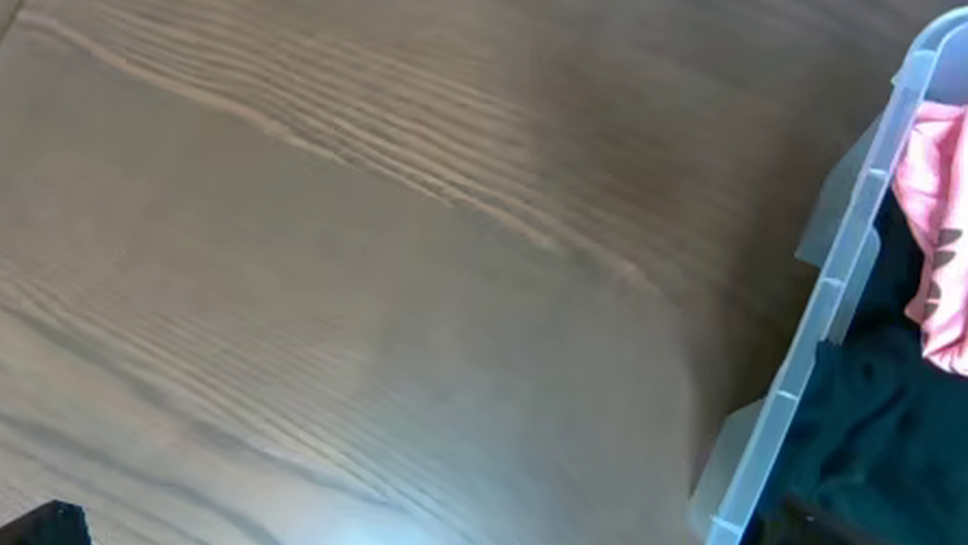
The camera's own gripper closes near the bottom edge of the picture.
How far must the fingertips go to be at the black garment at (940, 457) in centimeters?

27.9 centimetres

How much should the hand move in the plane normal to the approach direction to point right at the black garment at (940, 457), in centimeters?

right 21.0 centimetres; down 10.9 centimetres

